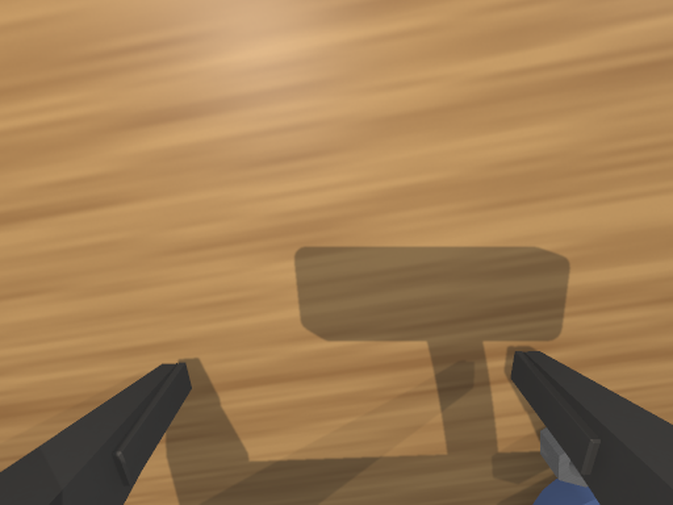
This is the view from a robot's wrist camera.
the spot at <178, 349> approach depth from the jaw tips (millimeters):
6
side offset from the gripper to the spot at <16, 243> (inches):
left by 3.9
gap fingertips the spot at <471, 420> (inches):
2.1
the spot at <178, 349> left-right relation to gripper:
left
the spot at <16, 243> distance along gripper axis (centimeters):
0.6
